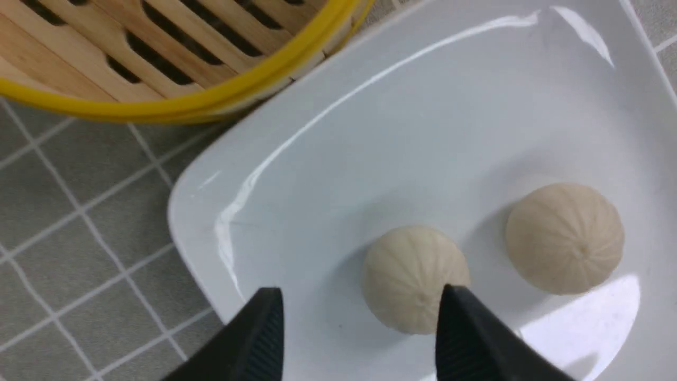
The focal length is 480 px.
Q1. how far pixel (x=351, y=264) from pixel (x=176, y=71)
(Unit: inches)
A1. about 4.8 inches

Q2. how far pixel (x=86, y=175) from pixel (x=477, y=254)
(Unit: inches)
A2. about 7.9 inches

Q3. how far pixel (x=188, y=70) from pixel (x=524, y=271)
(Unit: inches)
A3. about 6.8 inches

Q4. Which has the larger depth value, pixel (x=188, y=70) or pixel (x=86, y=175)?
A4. pixel (x=86, y=175)

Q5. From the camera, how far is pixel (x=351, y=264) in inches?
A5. about 9.5 inches

